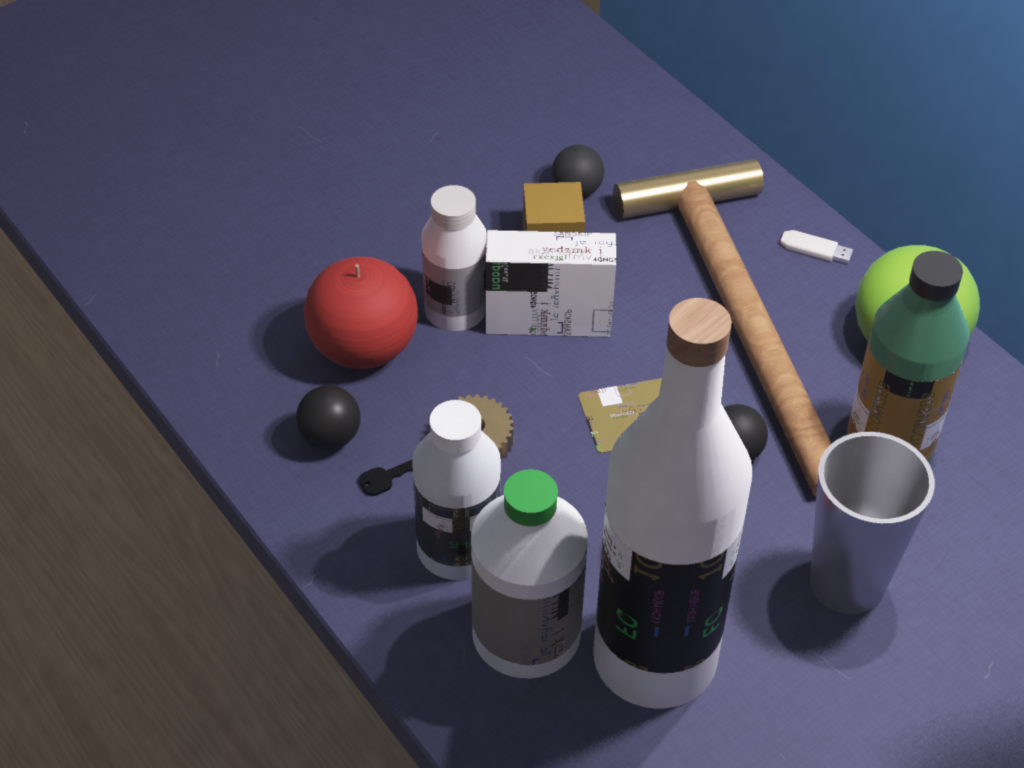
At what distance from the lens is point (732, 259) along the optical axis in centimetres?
126.9

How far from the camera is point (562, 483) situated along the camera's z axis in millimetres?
1168

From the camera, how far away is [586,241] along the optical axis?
1210mm

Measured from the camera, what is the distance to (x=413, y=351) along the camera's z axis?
1242 millimetres

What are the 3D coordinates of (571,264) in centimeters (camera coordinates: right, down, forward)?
(4.0, -8.1, 119.8)

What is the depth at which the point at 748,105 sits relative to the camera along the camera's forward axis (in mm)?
1839

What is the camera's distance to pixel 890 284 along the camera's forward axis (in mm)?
1193

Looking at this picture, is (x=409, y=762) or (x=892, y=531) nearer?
(x=892, y=531)

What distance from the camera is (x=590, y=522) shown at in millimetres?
1148

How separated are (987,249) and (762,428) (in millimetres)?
567

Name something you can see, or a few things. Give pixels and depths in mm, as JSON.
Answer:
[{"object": "bottle", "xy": [454, 261], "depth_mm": 1202}]

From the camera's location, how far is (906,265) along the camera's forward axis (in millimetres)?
1197

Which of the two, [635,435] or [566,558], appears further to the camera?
[566,558]

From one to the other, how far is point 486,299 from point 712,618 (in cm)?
32.3

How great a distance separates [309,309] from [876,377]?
0.378 m

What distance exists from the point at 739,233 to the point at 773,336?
0.128 metres

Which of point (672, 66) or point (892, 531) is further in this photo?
point (672, 66)

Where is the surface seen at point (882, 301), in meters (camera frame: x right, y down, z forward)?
(0.250, -0.056, 1.195)
